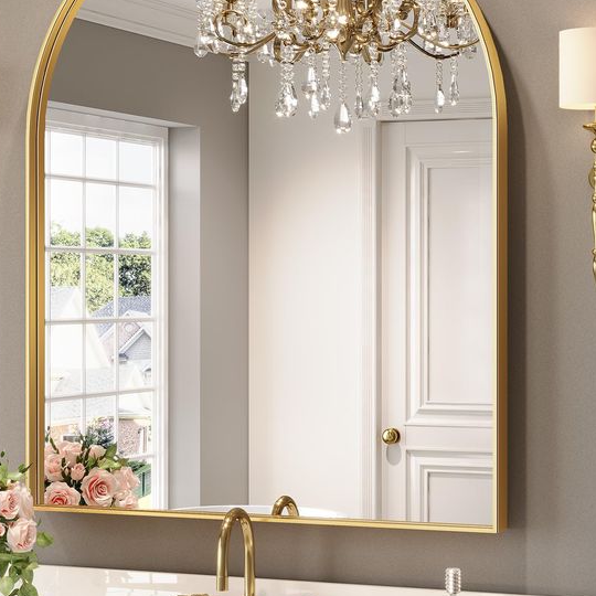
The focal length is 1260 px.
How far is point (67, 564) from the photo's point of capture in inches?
105

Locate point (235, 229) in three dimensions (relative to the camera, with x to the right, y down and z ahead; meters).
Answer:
(-0.13, -0.14, 2.54)

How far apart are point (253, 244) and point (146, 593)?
0.74 m

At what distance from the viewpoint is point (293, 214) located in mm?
2494

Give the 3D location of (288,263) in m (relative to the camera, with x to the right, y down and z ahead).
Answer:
(-0.02, -0.07, 2.50)

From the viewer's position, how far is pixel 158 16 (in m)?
2.57

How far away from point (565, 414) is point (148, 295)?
88 cm

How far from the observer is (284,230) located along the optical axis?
8.21ft

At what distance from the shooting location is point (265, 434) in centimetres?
252

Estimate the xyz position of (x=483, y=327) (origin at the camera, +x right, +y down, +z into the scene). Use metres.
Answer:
(0.35, 0.05, 2.39)

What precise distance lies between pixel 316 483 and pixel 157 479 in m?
0.35

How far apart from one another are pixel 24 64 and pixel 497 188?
1.06m

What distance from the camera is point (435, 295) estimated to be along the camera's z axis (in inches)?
95.2

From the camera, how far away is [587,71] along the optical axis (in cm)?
225

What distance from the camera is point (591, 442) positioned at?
2358mm

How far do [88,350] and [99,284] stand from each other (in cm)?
14

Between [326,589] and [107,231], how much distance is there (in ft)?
2.80

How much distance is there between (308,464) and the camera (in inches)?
98.3
